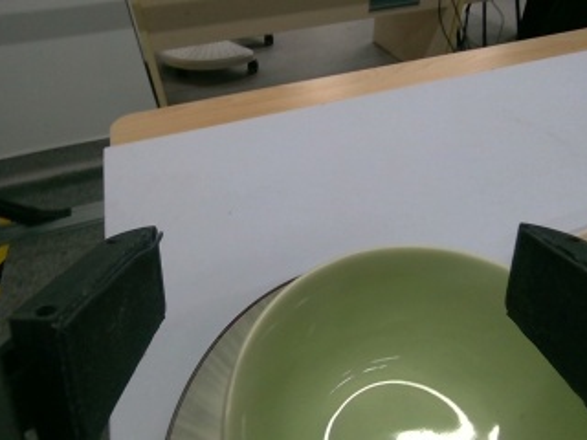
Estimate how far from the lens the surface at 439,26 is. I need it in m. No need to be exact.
1.50
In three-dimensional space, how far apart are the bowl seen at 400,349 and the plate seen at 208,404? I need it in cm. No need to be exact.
8
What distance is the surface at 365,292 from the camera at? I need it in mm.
157
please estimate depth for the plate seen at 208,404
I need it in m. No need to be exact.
0.16
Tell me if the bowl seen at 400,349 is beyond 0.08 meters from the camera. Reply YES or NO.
YES
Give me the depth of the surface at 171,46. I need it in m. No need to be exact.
1.23
